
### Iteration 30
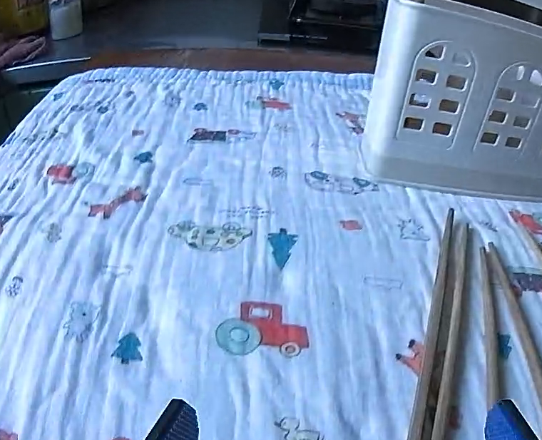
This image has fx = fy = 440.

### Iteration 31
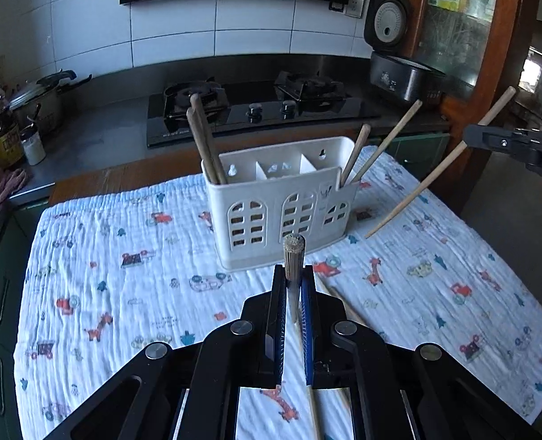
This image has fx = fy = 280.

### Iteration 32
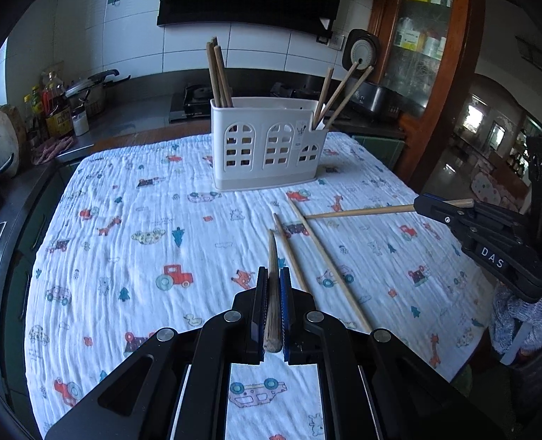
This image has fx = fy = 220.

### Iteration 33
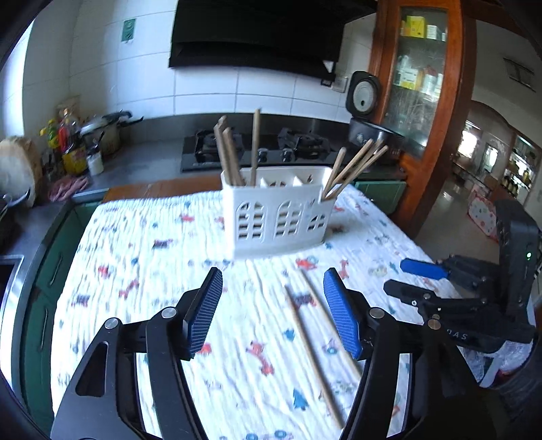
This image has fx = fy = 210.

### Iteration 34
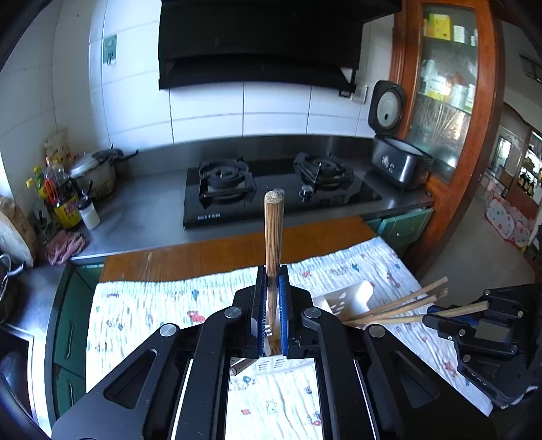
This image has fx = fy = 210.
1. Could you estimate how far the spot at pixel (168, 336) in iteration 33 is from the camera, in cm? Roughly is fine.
6
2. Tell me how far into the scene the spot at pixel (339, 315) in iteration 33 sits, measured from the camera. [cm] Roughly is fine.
9
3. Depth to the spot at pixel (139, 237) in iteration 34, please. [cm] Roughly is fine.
53
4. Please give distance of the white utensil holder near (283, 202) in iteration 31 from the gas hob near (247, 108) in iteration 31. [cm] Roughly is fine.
62
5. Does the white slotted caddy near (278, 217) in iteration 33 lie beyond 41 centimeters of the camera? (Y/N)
N
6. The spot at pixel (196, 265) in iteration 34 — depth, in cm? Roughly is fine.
46
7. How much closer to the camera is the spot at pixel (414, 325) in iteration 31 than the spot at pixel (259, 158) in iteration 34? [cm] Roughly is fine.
70
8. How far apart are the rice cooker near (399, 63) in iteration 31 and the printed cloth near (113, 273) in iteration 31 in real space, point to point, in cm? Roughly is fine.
109
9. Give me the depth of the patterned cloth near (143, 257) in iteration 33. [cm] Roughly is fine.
33
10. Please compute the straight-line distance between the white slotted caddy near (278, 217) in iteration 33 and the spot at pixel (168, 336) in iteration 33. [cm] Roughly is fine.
27
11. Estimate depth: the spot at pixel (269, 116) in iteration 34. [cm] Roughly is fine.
91
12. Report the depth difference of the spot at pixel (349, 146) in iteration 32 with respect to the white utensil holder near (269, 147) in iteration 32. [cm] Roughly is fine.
25
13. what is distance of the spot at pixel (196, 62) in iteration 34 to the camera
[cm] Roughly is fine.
62
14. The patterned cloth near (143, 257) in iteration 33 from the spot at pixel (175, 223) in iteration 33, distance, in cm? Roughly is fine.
11
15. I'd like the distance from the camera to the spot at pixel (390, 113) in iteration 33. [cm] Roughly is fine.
108
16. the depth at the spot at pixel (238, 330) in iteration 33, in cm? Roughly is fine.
25
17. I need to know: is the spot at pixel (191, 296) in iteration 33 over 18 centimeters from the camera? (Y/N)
N
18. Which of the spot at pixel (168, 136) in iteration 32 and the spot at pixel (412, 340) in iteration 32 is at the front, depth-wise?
spot at pixel (412, 340) in iteration 32
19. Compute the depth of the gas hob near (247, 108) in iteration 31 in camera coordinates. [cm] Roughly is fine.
82
